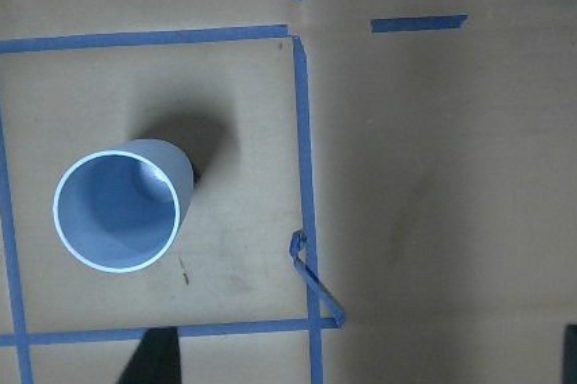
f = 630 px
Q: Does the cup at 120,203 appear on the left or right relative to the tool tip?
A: left
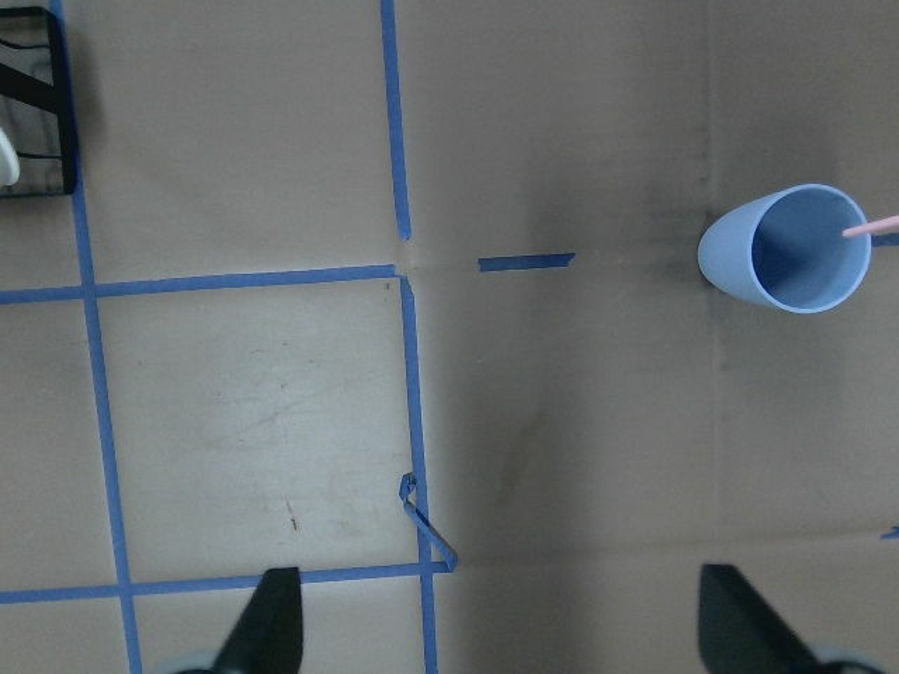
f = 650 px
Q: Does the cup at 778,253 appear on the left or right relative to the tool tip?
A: right
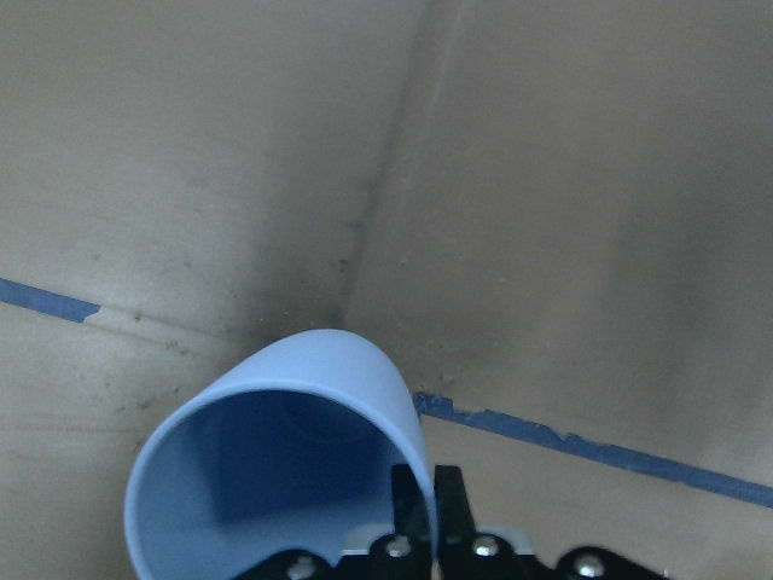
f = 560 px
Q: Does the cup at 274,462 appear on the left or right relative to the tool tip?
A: left
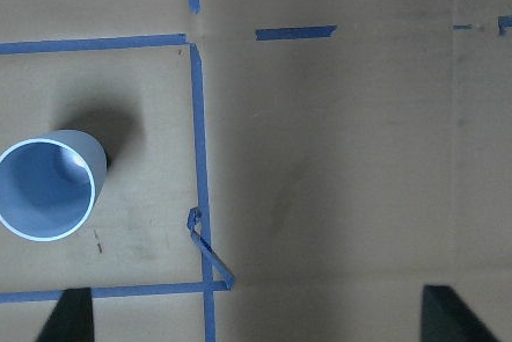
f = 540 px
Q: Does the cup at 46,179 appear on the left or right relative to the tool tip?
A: left
